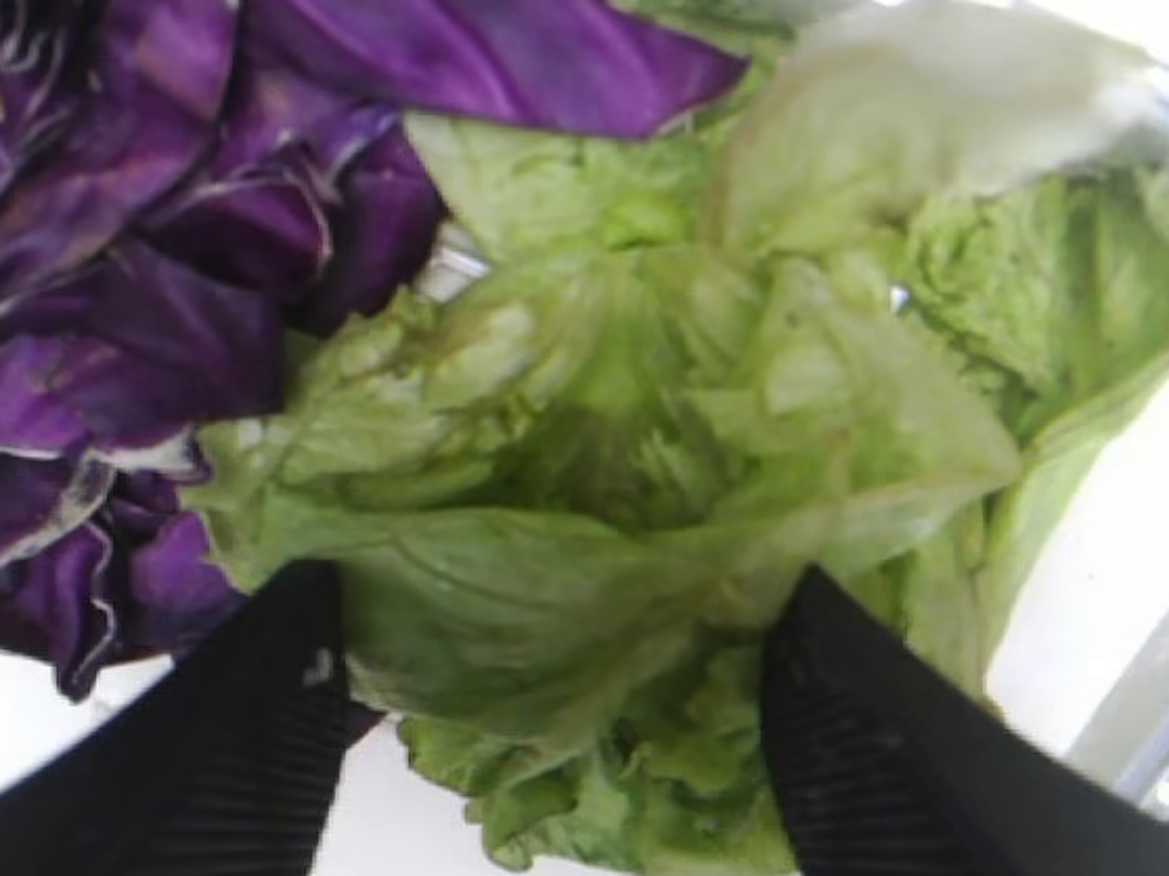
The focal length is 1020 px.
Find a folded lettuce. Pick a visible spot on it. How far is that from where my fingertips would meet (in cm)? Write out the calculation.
Where the fingertips would meet: pixel (555, 643), depth ~ 11.9 cm
Folded lettuce: pixel (656, 434), depth ~ 13.1 cm
Ahead = object depth - fingertip depth = 13.1 - 11.9 = 1.2 cm
Right of the fingertips ~ 1.3 cm
Down from the fingertips ~ -2.3 cm
Straight-line distance = sqrt(ahead**2 + right**2 + down**2) = sqrt(1.2**2 + 1.3**2 + (-2.3)**2) = 2.9 cm
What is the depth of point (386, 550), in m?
0.12
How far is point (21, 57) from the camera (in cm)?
11.7
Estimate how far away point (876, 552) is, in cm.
11.6
